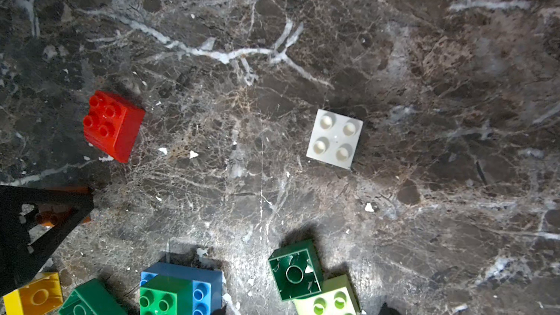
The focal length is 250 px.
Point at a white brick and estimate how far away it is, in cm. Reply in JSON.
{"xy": [334, 138], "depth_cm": 17.1}
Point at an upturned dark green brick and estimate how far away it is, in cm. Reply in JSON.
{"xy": [296, 270], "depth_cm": 19.0}
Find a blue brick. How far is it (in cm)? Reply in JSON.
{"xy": [204, 287], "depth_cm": 20.2}
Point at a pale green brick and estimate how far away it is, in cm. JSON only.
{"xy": [328, 309], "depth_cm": 18.5}
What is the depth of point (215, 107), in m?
0.206
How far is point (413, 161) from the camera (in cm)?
18.3
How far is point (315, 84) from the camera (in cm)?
19.0
